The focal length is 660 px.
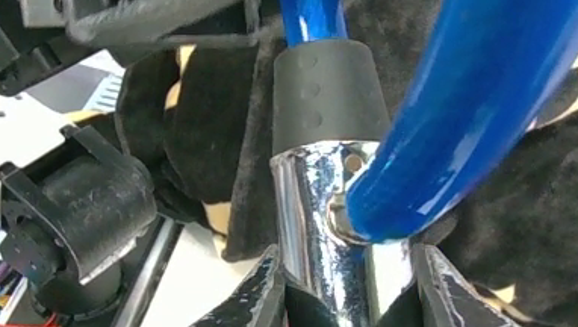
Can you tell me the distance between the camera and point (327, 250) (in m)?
0.12

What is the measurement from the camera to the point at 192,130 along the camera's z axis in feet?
1.71

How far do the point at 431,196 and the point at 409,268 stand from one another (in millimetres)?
40

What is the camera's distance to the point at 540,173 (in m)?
0.45

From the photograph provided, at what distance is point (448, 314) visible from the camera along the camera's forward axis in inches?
3.82

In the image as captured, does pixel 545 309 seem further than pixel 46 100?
No

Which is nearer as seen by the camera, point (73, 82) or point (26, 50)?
point (26, 50)

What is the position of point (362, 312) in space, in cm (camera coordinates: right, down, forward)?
(1.3, 2.6, 11.4)

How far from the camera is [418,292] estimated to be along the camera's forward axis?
0.12 meters

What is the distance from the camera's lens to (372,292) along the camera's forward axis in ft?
0.38

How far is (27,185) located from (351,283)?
32.8 cm

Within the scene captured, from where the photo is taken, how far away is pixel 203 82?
1.684 feet

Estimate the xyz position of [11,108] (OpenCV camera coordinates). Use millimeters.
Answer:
(-170, -34, 427)

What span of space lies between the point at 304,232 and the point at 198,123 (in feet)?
1.33

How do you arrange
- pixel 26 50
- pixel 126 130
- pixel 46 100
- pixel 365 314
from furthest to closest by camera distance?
1. pixel 46 100
2. pixel 126 130
3. pixel 26 50
4. pixel 365 314

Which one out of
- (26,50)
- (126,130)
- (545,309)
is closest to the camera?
(26,50)

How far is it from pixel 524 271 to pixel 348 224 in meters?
0.42

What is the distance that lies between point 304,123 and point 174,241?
463 mm

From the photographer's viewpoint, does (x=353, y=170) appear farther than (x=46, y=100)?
No

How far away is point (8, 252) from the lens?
43.1cm

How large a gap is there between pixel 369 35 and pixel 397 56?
2.4cm

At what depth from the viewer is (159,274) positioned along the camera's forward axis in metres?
0.54

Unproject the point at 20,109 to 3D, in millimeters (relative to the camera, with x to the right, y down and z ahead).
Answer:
(-165, -33, 430)
